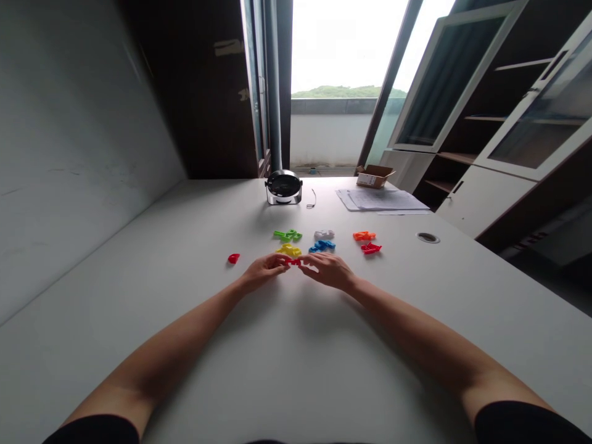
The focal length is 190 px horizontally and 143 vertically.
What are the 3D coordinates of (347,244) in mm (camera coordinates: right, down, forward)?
(161, 95, 623)

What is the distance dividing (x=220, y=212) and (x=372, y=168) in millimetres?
825

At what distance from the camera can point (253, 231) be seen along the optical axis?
2.304ft

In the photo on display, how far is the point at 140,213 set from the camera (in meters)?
0.753

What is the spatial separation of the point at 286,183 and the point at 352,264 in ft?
1.506

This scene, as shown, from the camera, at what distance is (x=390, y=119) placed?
1957mm

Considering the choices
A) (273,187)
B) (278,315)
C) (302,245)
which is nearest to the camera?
(278,315)

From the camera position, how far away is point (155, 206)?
813 millimetres

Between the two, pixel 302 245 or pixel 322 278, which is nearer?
pixel 322 278

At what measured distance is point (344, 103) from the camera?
252.2 cm

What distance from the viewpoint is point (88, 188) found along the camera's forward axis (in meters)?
0.539

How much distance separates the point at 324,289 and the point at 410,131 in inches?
84.37

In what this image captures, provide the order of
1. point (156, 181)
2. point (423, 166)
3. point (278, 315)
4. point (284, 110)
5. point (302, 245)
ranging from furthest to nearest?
point (423, 166) → point (284, 110) → point (156, 181) → point (302, 245) → point (278, 315)

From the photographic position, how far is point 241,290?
1.323 ft

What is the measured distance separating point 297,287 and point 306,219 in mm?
359

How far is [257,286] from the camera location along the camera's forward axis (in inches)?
16.70

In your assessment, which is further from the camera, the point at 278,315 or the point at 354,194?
the point at 354,194

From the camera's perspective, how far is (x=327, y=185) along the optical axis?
105.0 cm

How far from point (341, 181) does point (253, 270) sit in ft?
2.948

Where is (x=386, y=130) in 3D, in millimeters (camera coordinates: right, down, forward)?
(885, -1189, 1949)

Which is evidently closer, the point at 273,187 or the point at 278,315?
the point at 278,315

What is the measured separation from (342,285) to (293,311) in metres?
0.130

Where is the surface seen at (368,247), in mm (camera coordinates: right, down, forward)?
(214, 100, 593)
